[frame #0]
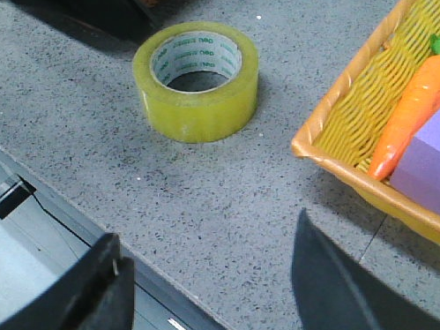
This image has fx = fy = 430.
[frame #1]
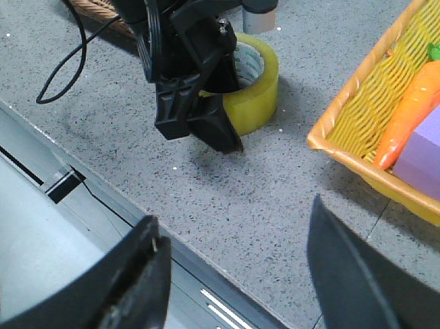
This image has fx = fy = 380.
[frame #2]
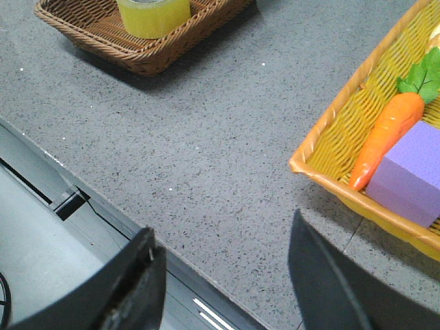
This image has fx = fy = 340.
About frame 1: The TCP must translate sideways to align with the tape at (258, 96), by 2.3 centimetres to the right.
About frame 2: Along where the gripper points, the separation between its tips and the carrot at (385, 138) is 23.1 centimetres.
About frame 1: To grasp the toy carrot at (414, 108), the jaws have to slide right.
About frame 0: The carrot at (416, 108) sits 28.6 centimetres from the gripper's fingertips.
